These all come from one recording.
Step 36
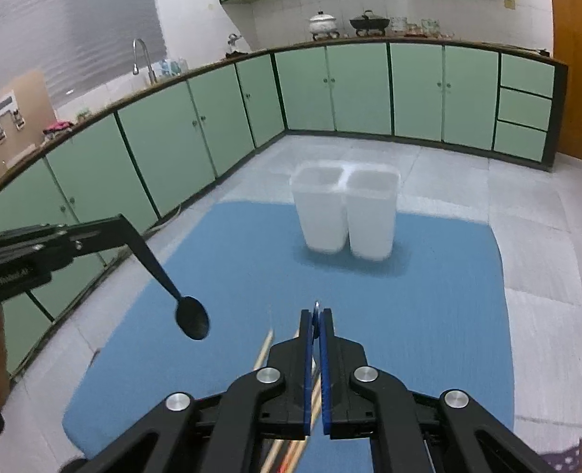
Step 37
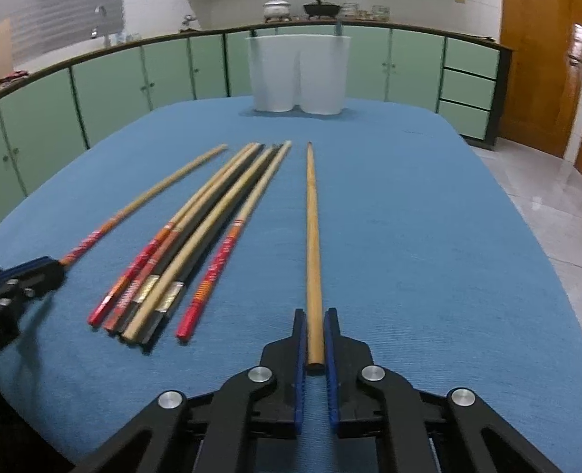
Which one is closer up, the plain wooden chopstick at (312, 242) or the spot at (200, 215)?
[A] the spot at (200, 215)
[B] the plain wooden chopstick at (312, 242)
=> B
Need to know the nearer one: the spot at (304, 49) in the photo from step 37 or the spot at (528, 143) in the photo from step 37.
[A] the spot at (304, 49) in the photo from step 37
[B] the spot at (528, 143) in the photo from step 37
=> A
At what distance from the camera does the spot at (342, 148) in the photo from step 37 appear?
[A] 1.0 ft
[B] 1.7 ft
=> A
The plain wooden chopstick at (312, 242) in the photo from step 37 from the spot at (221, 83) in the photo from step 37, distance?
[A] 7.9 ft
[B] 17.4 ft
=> A
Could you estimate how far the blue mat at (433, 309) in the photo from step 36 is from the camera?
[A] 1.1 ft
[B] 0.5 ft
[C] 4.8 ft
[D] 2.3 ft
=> A
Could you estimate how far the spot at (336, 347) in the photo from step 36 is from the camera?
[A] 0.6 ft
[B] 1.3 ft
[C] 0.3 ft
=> C
